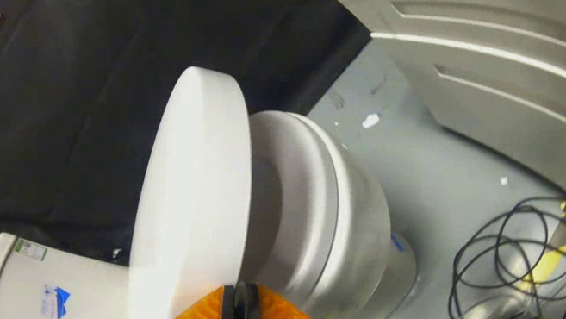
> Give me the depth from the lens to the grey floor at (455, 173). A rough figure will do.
54 centimetres
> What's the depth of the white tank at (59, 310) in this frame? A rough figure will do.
29 centimetres
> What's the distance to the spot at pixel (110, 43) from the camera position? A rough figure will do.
76 centimetres
